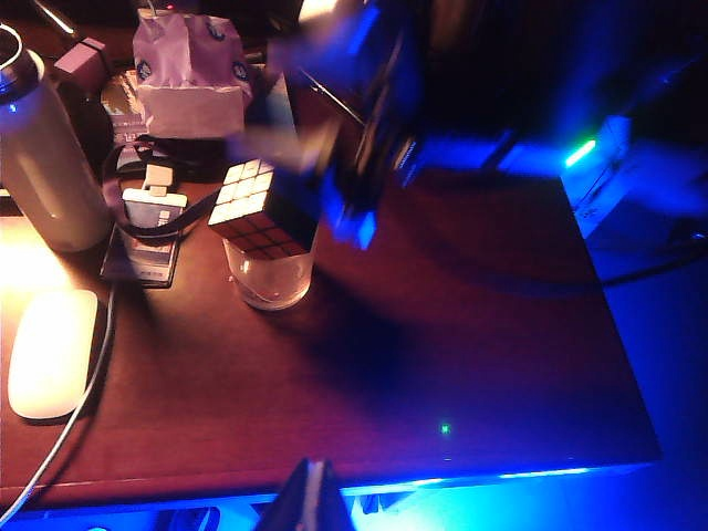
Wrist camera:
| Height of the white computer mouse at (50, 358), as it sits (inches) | 0.7 |
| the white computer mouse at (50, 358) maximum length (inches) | 4.3 |
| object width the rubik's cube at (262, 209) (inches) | 3.2 |
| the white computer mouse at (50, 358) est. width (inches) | 2.3 |
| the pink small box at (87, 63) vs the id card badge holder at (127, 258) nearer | id card badge holder |
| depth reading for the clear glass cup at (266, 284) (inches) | 17.0 |
